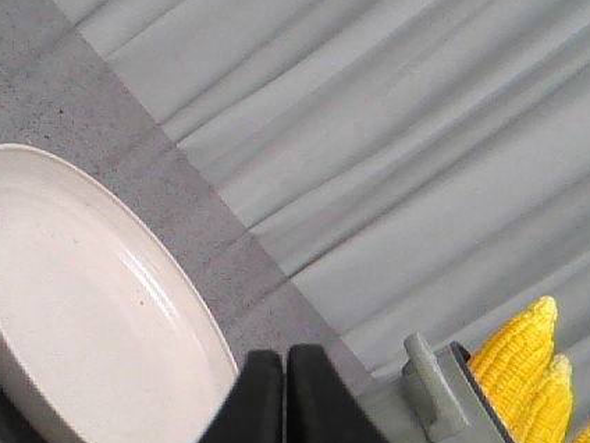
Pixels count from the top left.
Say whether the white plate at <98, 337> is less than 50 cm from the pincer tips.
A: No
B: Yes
B
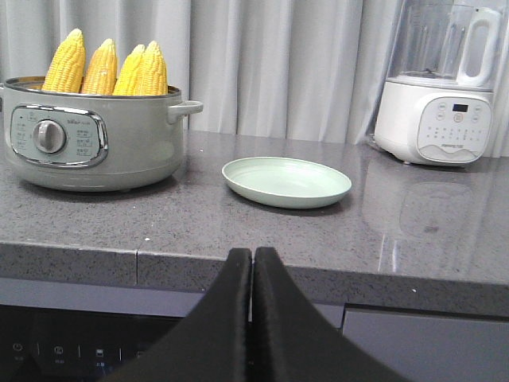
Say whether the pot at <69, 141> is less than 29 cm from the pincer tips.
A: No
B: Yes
A
